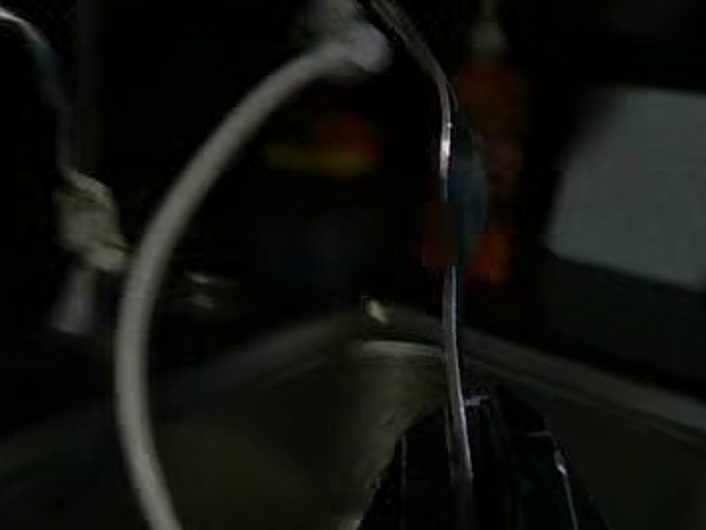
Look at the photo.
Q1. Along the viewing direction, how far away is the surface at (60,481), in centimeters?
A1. 47.3 centimeters.

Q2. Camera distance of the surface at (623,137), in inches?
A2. 31.8 inches.

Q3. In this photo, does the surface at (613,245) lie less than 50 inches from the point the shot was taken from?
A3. Yep.

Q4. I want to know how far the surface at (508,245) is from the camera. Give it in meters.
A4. 0.760 meters.

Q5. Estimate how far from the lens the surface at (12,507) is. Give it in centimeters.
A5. 44.9 centimeters.

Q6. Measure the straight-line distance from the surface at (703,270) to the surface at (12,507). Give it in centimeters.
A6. 64.3 centimeters.

